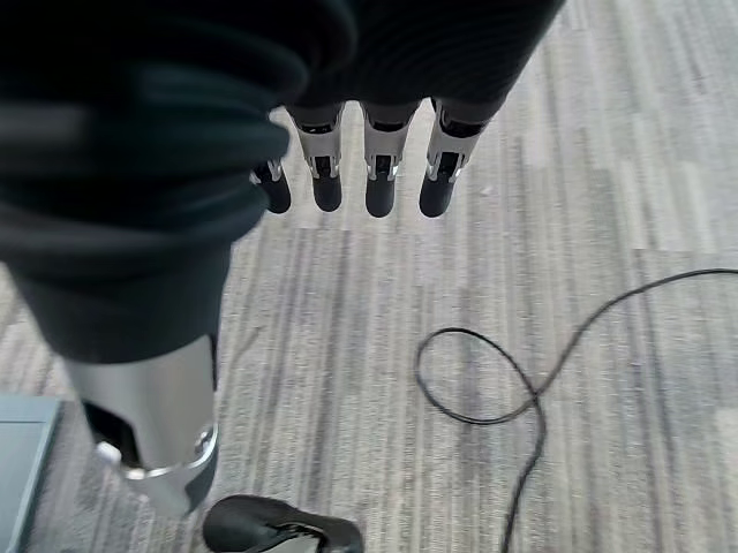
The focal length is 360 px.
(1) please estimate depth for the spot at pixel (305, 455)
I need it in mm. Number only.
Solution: 422
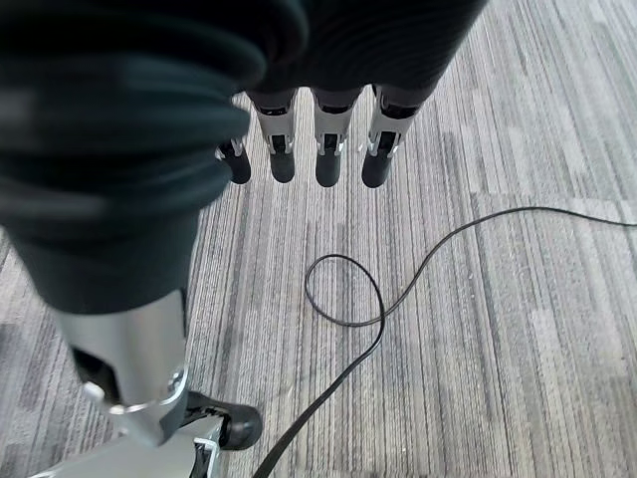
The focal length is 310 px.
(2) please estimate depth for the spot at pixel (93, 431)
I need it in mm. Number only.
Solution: 416
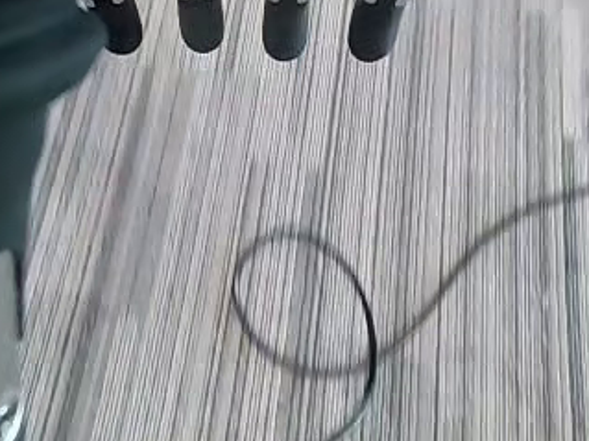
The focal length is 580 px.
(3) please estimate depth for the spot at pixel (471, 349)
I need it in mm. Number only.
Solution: 506
